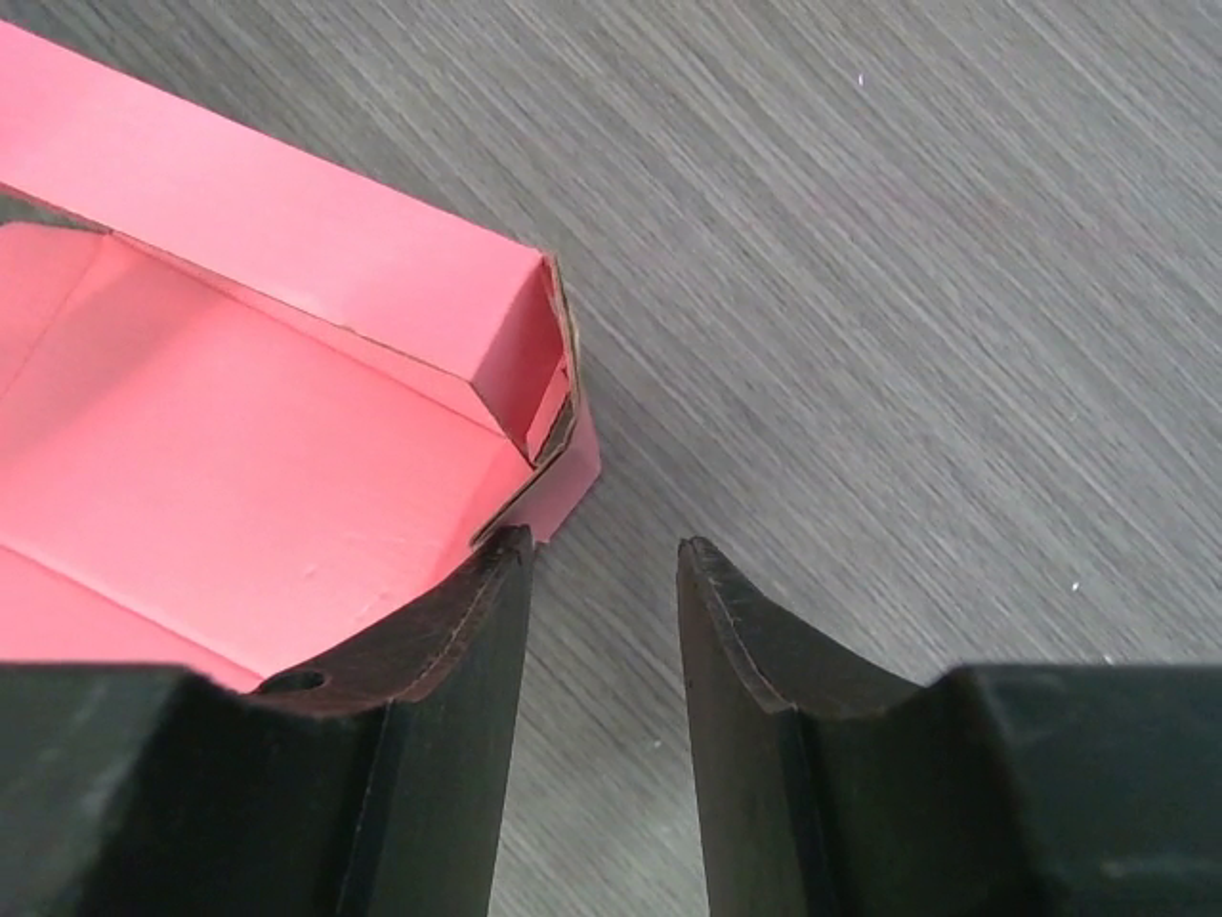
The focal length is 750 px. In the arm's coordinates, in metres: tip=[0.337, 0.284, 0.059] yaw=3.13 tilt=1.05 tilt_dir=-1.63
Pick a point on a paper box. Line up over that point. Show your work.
Paper box: at (287, 386)
Going straight down, the gripper lands at: (590, 556)
Offset right in the picture ≈ -0.076 m
Offset up in the picture ≈ 0.041 m
Picture right, in the arm's axes = (cos(yaw), sin(yaw)) = (cos(3.13), sin(3.13)) = (-1.000, 0.012)
Picture up, in the arm's axes = (-sin(yaw), cos(yaw)) = (-0.012, -1.000)
Move = offset right · picture right + offset up · picture up = -0.076 · (-1.000, 0.012) + 0.041 · (-0.012, -1.000) = (0.076, -0.042) m
Target = tip + move = (0.337, 0.284) + (0.076, -0.042) = (0.413, 0.242) m
Length of the move = √(0.076² + (-0.042)²) = 0.087 m
Lined up before moving (within 0.02 m)? 0.087 ≥ 0.02, so no
